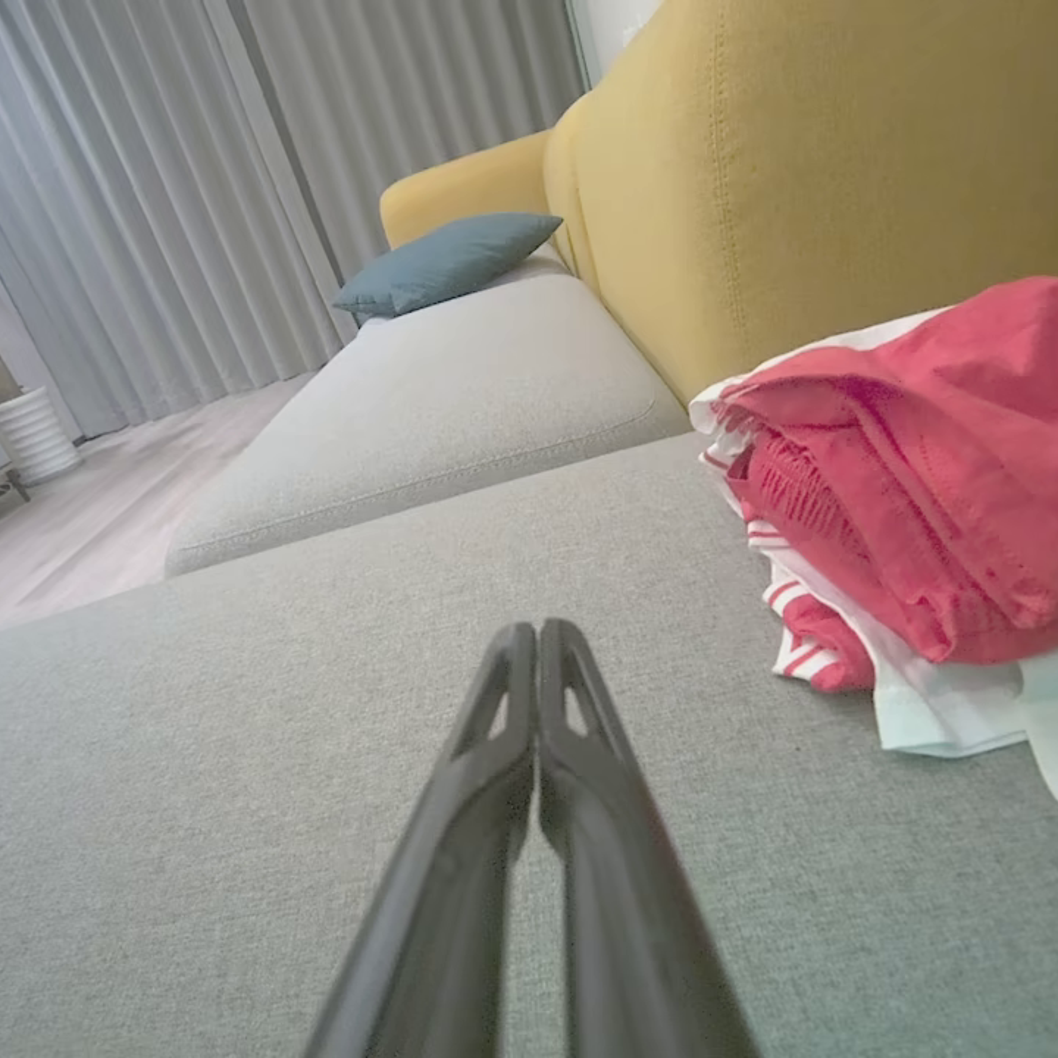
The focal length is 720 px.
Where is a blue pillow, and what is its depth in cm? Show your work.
Pixel: (447, 262)
Edge pixels: (350, 311), (544, 215)
Size in the image = √((544 − 350)² + (311 − 215)²) = 216 px
Real size ≈ 53.7 cm
Distance = focal length × real size ÷ size in the image = 720 × 53.7 ÷ 216 = 179.0 cm
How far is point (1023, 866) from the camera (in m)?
0.17
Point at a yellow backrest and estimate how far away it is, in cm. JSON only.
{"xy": [826, 159], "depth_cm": 50.5}
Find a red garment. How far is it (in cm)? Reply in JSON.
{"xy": [963, 453], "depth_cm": 18.3}
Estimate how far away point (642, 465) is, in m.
0.44
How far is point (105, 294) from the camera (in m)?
3.65
